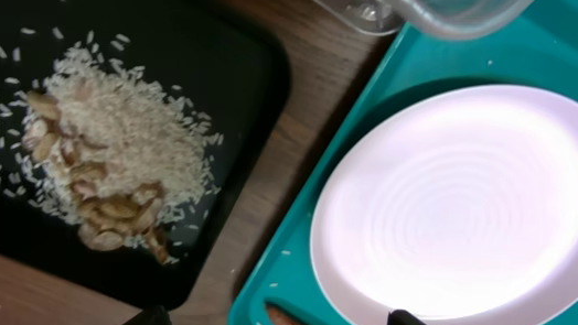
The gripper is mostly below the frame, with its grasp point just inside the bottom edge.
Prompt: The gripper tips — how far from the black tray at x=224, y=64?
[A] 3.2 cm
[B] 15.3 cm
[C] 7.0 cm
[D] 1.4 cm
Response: [B]

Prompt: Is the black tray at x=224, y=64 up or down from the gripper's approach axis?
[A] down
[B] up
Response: [B]

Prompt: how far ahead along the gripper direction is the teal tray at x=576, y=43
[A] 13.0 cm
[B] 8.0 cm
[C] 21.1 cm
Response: [A]

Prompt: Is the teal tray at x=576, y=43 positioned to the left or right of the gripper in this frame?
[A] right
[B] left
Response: [A]

